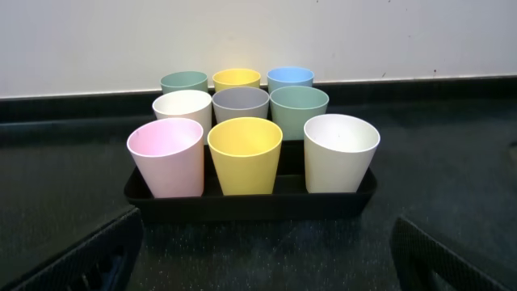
Please say which way the pink cup at (166,141) must be moved horizontally for it to be centred in this photo. -> right
The white cup at (342,138) is where the pink cup at (166,141) has to end up. Which way does it move, left or right? -> right
The white cup at (342,138): which way does the yellow cup at (245,137) have to move to get there, right or left? -> right
